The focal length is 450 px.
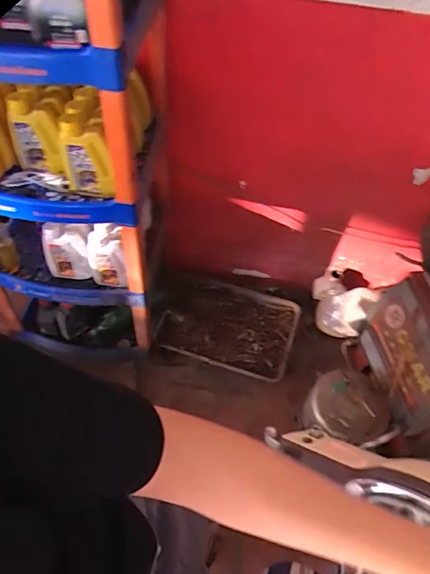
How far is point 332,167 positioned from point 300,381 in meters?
0.86

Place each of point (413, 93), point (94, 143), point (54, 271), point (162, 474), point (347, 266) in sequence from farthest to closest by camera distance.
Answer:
point (347, 266) → point (54, 271) → point (413, 93) → point (94, 143) → point (162, 474)

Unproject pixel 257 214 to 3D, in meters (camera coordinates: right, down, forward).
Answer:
(0.164, -0.277, 1.711)

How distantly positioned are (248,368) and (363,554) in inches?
47.81

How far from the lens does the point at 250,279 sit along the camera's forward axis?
6.474ft

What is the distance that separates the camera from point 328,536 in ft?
1.31

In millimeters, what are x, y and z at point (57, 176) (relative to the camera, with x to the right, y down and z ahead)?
(-421, -297, 1198)

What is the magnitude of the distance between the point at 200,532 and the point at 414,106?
1325mm

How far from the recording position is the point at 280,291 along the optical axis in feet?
6.35

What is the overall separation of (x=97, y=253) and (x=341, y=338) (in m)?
0.97

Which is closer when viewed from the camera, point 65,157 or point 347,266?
point 65,157

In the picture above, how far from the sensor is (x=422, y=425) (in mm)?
1162

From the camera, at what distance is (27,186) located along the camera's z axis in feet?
3.92

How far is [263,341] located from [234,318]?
19.2 cm

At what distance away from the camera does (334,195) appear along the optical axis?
176.4cm

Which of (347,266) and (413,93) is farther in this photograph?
(347,266)

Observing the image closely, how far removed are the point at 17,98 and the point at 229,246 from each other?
1002 mm

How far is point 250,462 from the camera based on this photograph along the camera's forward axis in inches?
17.17

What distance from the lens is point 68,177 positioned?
46.62 inches

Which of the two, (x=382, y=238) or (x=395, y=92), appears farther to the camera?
(x=382, y=238)

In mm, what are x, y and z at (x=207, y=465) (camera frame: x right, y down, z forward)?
(-7, 175, 438)

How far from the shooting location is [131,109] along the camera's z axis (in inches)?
52.06

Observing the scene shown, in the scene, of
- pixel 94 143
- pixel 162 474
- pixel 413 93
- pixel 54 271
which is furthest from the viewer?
pixel 54 271
